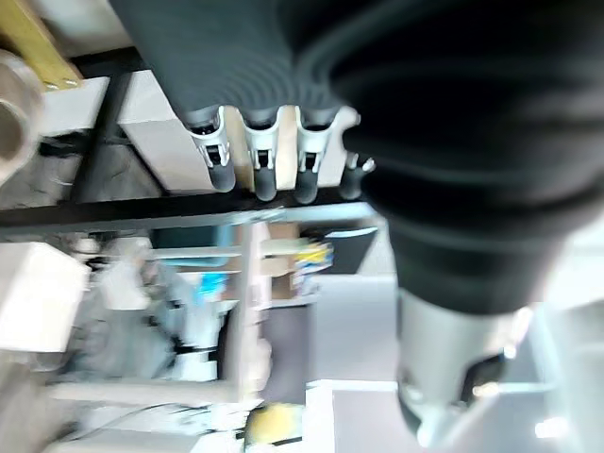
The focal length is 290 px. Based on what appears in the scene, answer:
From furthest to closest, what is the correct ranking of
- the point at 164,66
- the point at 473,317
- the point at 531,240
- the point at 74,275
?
1. the point at 74,275
2. the point at 473,317
3. the point at 164,66
4. the point at 531,240

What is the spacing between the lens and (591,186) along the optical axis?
0.218ft

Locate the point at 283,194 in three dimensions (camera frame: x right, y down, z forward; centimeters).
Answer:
(-2.4, -4.4, 26.2)

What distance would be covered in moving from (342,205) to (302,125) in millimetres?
105

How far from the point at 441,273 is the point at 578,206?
44 millimetres

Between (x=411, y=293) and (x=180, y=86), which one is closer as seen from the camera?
(x=180, y=86)

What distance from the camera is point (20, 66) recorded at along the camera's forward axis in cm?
34.1

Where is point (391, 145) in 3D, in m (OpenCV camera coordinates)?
(0.016, -0.020, 0.059)

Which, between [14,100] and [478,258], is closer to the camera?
[478,258]

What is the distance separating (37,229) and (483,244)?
0.377 meters

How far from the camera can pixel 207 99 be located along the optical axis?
107 mm

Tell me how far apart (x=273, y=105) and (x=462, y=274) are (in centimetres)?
9.1

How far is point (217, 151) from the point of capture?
0.168 metres

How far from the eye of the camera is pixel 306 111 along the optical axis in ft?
0.459

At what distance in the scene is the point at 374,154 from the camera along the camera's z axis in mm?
66

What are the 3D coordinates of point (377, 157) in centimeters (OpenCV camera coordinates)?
(1.6, -2.0, 6.8)

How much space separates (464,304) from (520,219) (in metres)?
0.066

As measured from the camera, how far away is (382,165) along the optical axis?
0.087 metres

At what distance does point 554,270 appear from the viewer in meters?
0.105

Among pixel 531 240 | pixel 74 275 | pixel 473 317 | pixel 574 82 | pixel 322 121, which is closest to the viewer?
pixel 574 82

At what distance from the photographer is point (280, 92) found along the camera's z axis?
7.6 cm

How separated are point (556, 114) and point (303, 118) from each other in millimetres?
125
